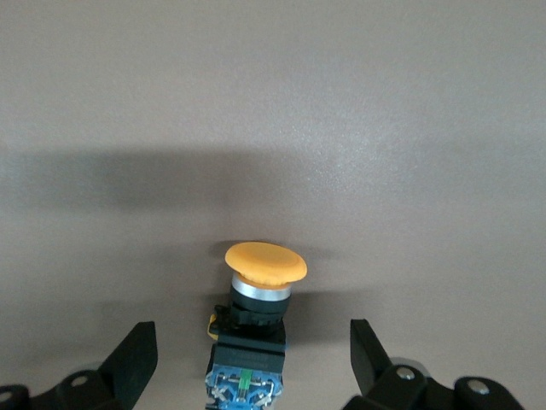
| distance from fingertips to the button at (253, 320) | 1.1 cm. |
